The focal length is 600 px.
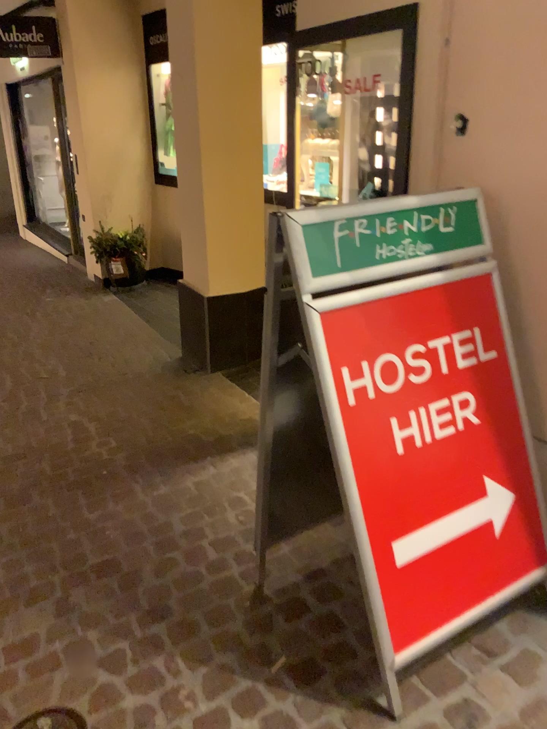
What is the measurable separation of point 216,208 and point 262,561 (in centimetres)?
208

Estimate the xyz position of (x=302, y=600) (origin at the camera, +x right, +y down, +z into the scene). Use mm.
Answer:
(90, 743, 1834)

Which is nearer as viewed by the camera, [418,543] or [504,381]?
[418,543]

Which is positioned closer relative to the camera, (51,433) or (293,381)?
(293,381)

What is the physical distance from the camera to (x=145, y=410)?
3.32m

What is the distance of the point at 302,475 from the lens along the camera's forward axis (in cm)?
228

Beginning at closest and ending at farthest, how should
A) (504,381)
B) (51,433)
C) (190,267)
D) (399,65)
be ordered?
(504,381)
(399,65)
(51,433)
(190,267)

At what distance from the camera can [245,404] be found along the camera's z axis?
331cm

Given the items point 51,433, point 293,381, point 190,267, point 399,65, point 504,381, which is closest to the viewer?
point 504,381

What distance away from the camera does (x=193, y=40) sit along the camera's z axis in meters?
3.07

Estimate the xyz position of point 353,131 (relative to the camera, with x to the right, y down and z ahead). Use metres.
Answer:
(0.29, -0.80, 2.13)

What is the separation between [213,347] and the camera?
3.69 metres

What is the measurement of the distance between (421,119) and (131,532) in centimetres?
172

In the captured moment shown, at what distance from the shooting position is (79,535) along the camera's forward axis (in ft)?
7.34

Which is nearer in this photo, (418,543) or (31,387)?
(418,543)

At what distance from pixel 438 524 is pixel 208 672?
0.73m

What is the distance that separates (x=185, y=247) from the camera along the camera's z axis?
11.6ft

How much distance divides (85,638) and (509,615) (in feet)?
3.96

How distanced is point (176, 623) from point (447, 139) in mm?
1617

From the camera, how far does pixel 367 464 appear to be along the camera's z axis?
1.36 meters

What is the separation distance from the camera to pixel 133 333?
4.72 metres

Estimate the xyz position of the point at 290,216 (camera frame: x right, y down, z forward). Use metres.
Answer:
(0.04, -0.30, 1.29)

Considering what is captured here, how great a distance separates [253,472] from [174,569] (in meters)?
0.62
